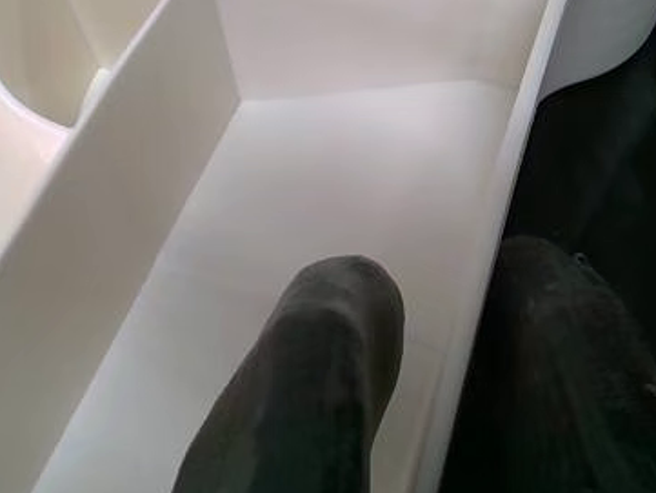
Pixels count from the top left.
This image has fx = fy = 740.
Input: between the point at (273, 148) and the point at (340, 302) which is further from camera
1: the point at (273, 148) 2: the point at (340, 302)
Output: 1
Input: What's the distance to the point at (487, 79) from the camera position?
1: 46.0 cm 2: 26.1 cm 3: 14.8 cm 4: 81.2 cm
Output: 3
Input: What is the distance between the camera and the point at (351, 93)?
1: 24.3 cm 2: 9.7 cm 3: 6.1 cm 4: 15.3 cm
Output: 4
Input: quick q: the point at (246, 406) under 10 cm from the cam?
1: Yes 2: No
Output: 1
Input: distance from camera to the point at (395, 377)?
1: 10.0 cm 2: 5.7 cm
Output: 1
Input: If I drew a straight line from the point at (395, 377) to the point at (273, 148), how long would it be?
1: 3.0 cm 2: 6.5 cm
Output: 2
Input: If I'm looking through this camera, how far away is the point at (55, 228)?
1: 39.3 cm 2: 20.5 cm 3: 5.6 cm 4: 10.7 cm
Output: 4
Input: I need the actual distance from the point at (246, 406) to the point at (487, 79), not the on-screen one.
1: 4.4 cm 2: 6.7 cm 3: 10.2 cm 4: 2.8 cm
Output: 3
